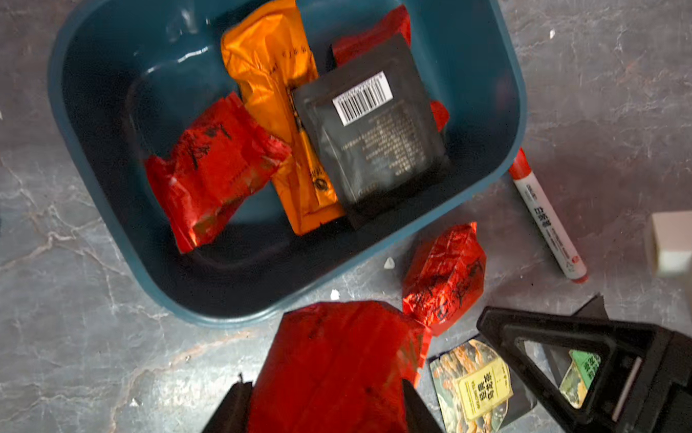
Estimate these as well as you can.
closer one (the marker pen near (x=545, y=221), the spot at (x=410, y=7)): The spot at (x=410, y=7).
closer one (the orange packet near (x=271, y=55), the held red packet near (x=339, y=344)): The held red packet.
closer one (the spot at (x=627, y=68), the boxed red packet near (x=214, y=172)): The boxed red packet near (x=214, y=172).
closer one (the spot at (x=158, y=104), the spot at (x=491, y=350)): The spot at (x=158, y=104).
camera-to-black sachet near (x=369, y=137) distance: 8 inches.
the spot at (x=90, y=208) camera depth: 8 inches.
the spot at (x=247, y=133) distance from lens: 8 inches.
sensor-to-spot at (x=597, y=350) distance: 8 inches.
